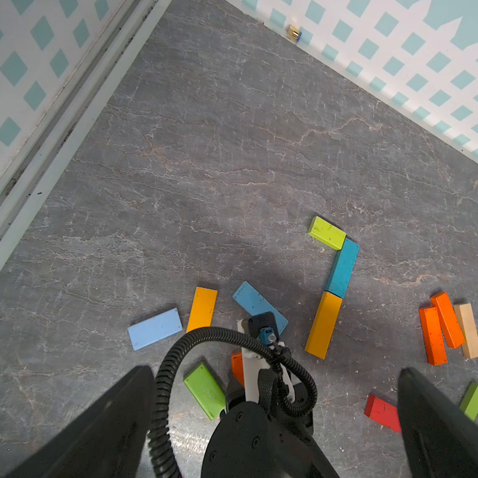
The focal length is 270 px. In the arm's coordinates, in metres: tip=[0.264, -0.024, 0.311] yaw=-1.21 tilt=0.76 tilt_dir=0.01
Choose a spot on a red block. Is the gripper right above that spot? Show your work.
Red block: at (382, 413)
Spot straight below the gripper: (207, 321)
Gap right in the image ≈ 0.270 m
Gap up in the image ≈ -0.133 m
Image right, in the arm's axes = (cos(yaw), sin(yaw)) = (cos(-1.21), sin(-1.21)) = (0.353, -0.936)
Image up, in the arm's axes = (-sin(yaw), cos(yaw)) = (0.936, 0.353)
Move = gap right * image right + gap up * image up = 0.270 * (0.353, -0.936) + (-0.133) * (0.936, 0.353) = (-0.029, -0.300) m
Goal = tip + move = (0.264, -0.024) + (-0.029, -0.300) = (0.235, -0.324) m
Distance to move = sqrt((-0.029)^2 + (-0.300)^2) = 0.301 m
Lined up (within 0.02 m)? 0.301 >= 0.02, so no
